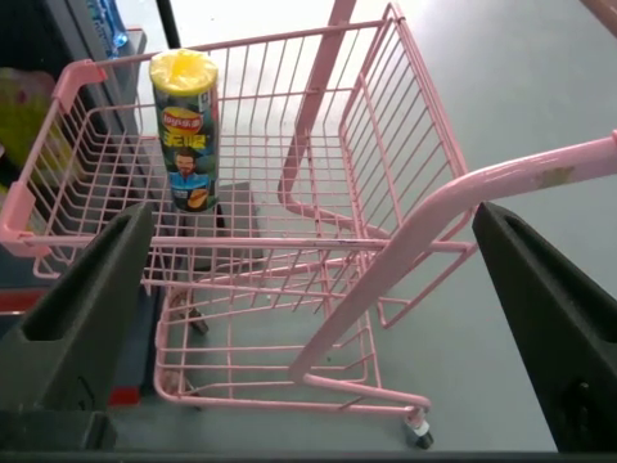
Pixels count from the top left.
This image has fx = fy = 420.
### Work out how far the point at x=149, y=346 is from the camera's viewpoint.
88.2 cm.

### From where this photo was taken, how far away is the point at x=262, y=359?
96.8 cm.

### Is the point at x=490, y=313 less than 270 cm away from where the picture was taken? Reply YES or NO.
YES.

### how much behind the point at x=346, y=354 is the point at x=550, y=140
52.5 cm.

